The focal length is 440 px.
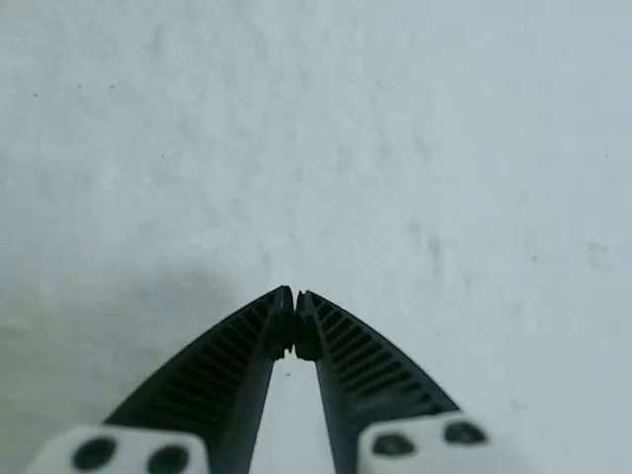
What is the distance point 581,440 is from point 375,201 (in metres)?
0.142

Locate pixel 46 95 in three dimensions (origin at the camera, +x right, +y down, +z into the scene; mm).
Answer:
(-101, -51, 160)

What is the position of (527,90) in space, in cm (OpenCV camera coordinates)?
(10.1, -7.5, 22.8)

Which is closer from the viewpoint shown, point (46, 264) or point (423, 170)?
point (46, 264)

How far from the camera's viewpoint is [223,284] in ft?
0.542

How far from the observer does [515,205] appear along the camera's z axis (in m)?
0.213

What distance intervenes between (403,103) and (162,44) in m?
0.105

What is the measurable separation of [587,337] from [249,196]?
17.1cm

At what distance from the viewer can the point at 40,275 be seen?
0.148 m

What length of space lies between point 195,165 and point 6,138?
6.3 centimetres

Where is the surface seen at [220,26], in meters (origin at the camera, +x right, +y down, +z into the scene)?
(-0.045, -0.087, 0.185)

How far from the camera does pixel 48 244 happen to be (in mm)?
151

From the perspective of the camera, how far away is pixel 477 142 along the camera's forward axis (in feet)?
0.698

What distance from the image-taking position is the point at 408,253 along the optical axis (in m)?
0.192

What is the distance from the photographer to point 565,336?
0.686ft

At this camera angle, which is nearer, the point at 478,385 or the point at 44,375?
the point at 44,375

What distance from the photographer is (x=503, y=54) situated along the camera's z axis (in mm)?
227

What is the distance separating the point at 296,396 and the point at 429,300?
0.224ft

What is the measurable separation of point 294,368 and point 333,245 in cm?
5.1

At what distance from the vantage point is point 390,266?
0.188m

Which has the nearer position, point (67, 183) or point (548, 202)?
point (67, 183)
